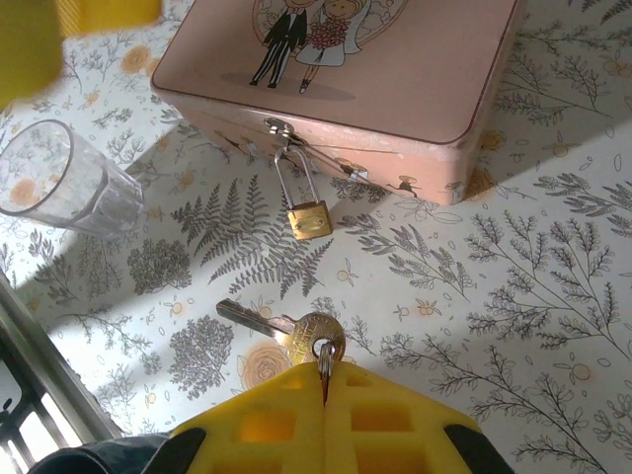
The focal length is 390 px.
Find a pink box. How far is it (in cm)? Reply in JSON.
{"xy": [382, 84], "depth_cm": 23.0}
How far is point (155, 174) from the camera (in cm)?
37.9
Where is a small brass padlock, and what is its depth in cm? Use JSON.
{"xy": [310, 221], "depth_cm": 29.2}
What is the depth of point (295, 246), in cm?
30.9
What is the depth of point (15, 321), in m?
0.37
